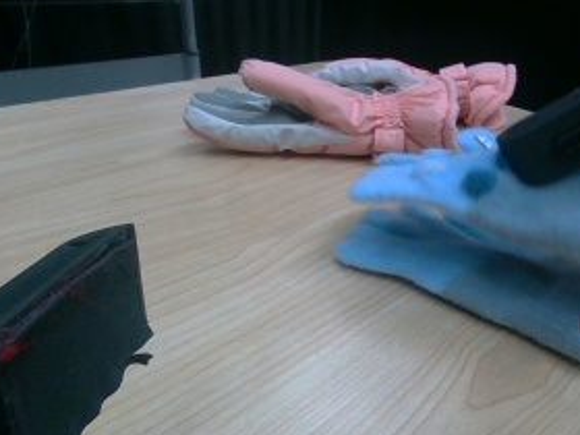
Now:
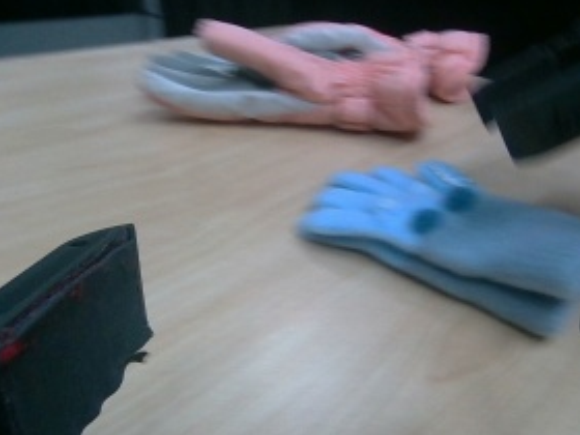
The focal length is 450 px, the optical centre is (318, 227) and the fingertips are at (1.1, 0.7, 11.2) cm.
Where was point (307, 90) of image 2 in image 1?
[342, 122]
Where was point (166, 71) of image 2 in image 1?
[207, 106]
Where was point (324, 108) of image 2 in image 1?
[357, 139]
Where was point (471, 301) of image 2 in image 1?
[511, 327]
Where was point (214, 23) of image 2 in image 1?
[252, 61]
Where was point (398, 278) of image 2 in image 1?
[436, 304]
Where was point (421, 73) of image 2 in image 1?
[452, 104]
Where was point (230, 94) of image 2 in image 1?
[268, 127]
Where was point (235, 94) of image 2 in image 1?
[272, 127]
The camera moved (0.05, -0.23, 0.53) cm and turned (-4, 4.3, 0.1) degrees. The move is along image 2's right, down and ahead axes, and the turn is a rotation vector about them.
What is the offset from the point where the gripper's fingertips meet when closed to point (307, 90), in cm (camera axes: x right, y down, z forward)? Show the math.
In image 1: (342, 122)
Lens distortion: small
With the camera's turn undone = (342, 122) rotated by (4, -4.3, -0.1) degrees = (308, 88)
Disparity in y = 88 − 90 = -2 px, too small to triangulate
Depth ≈ 30.1 cm
Right of the camera = (x − centre x) × depth / focal length = (307 − 318) × 30.1 / 450 = -0.7 cm
Down from the camera = (y − centre y) × depth / focal length = (90 − 227) × 30.1 / 450 = -9.2 cm
From the fingertips = (right, down, depth) − fingertips = (-0.7, -9.2, 30.1) − (1.1, 0.7, 11.2) = (-1.8, -9.9, 18.9) cm
Between the fingers? no
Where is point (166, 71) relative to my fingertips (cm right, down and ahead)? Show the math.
In image 1: (207, 106)
Lens distortion: small
With the camera's turn undone = (207, 106) rotated by (4, -4.3, -0.1) degrees = (167, 69)
Disparity in y = 69 − 71 = -2 px, too small to triangulate
Depth ≈ 31.1 cm
Right of the camera = (x − centre x) × depth / focal length = (166 − 318) × 31.1 / 450 = -10.5 cm
Down from the camera = (y − centre y) × depth / focal length = (71 − 227) × 31.1 / 450 = -10.8 cm
From the fingertips = (right, down, depth) − fingertips = (-10.5, -10.8, 31.1) − (1.1, 0.7, 11.2) = (-11.6, -11.5, 19.9) cm
Between the fingers? no
